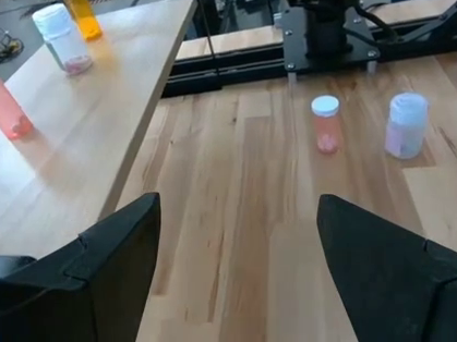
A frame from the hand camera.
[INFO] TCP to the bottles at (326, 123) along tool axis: 255 millimetres
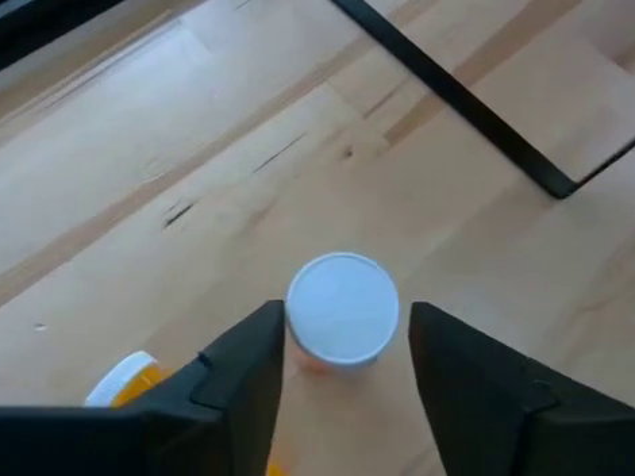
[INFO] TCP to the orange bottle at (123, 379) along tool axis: 14 millimetres
